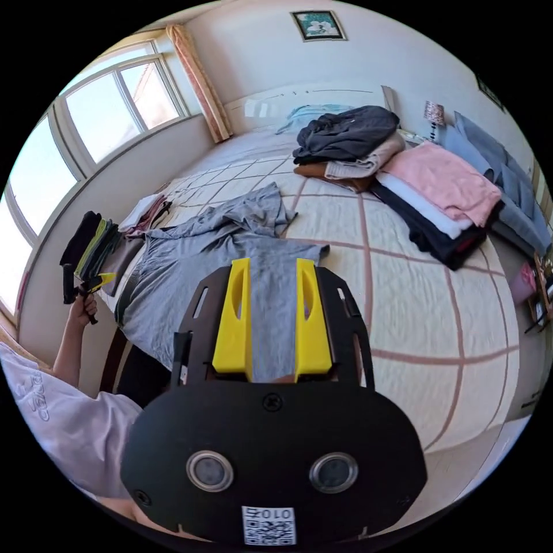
How far is the spot at pixel column 386, row 331 from where the picture was taken?
About 7.7 inches.

Given the spot at pixel column 299, row 243 and the spot at pixel column 267, row 298, return the one farther from the camera.
The spot at pixel column 299, row 243.

Which one is farther, camera-wise: the spot at pixel column 314, row 216 or the spot at pixel column 156, row 225?
The spot at pixel column 156, row 225.

